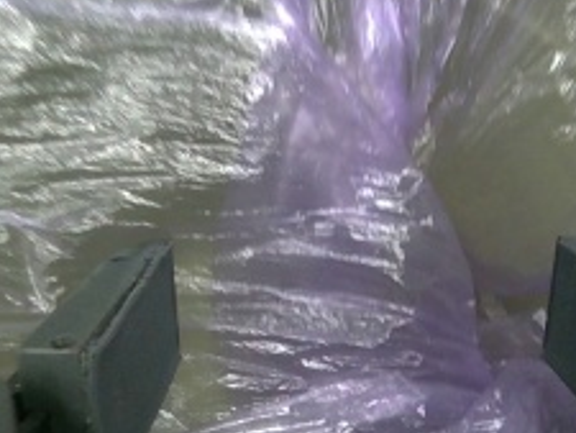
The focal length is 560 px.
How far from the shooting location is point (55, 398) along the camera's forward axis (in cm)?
6.6

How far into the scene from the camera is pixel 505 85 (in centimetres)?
14.3

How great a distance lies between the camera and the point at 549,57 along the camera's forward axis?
0.443 feet

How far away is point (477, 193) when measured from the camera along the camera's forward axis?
6.31 inches

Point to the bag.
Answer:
(372, 239)

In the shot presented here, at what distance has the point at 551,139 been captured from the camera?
138 millimetres

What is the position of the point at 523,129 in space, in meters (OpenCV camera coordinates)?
(0.061, -0.023, 0.142)

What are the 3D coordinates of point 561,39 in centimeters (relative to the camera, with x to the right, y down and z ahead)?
(6.7, -4.3, 13.3)

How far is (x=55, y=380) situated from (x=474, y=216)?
0.132 meters

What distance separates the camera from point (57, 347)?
0.066 meters

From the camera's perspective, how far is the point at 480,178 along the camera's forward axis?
157 millimetres

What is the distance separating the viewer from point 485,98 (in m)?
0.148

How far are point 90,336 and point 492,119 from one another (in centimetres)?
11.9
